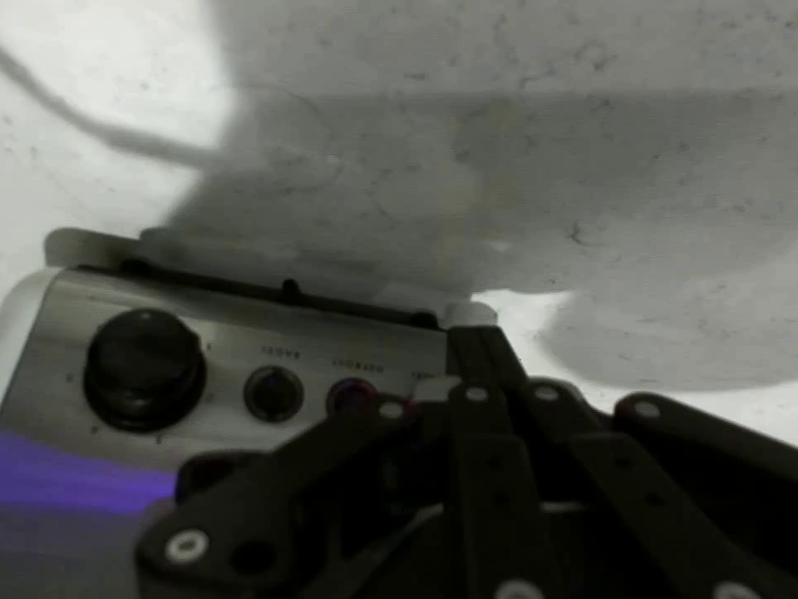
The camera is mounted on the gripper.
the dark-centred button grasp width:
0.7 inches
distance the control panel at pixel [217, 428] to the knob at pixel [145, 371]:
1.0 inches
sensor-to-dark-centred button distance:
6.7 inches
